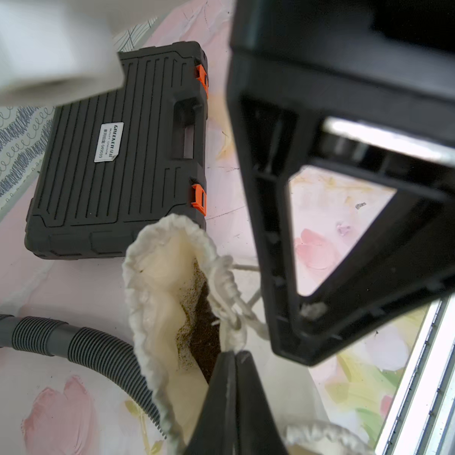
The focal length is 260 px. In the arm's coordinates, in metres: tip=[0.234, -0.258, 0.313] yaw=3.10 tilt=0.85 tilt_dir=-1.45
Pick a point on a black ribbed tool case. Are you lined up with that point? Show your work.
Black ribbed tool case: at (122, 174)
Where the gripper would land if lowered vertically: (271, 337)
Error right in the image ≈ -0.214 m
Error up in the image ≈ 0.220 m
Image right, in the arm's axes = (cos(yaw), sin(yaw)) = (cos(3.10), sin(3.10)) = (-0.999, 0.042)
Image up, in the arm's axes = (-sin(yaw), cos(yaw)) = (-0.042, -0.999)
Move = error right × image right + error up × image up = -0.214 × (-0.999, 0.042) + 0.220 × (-0.042, -0.999) = (0.205, -0.229) m
Target = tip + move = (0.234, -0.258) + (0.205, -0.229) = (0.439, -0.487) m
Length of the move = √(0.205² + (-0.229)²) = 0.307 m
Lined up (within 0.02 m)? 0.307 ≥ 0.02, so no
